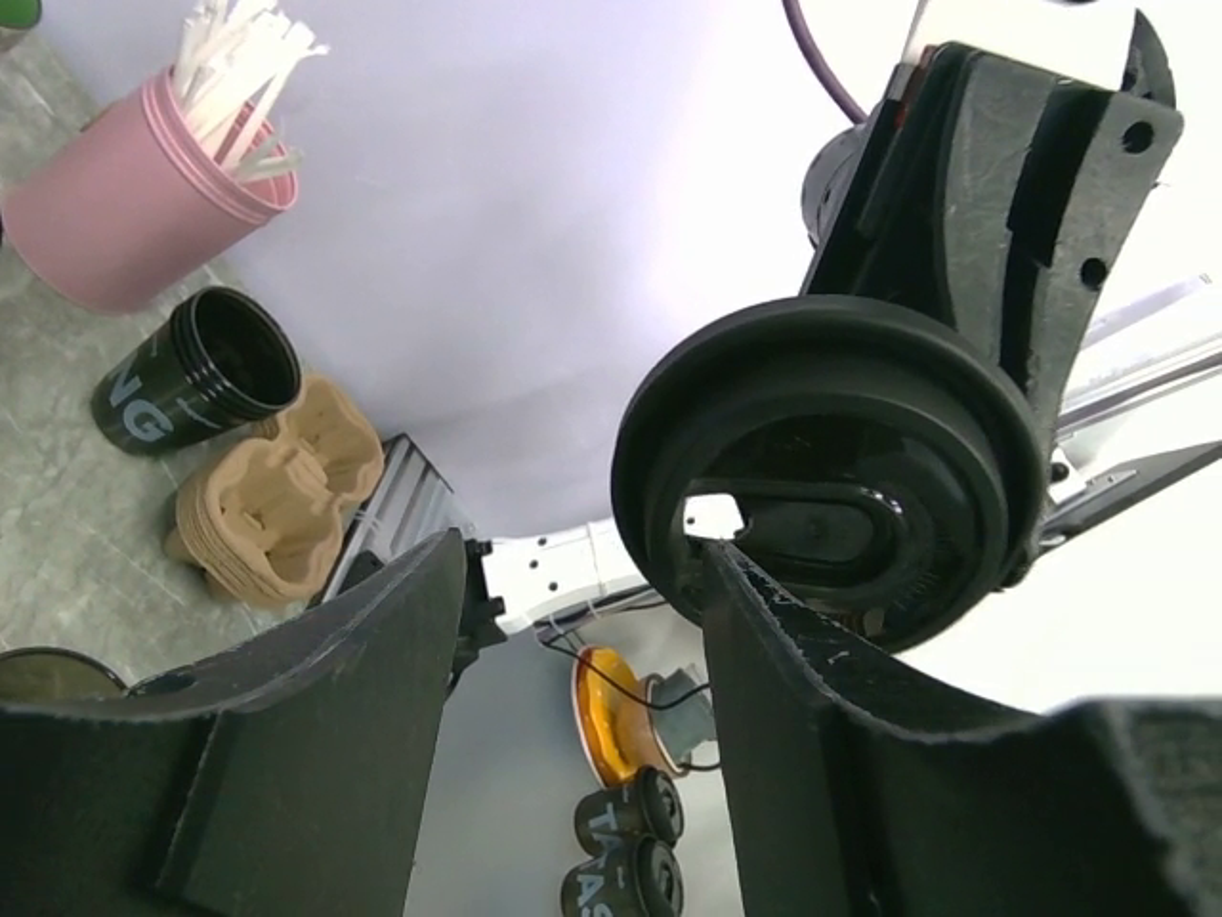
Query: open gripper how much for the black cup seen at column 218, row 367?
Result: 75 mm
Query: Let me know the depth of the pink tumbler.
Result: 478 mm
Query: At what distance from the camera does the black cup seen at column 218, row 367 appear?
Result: 453 mm
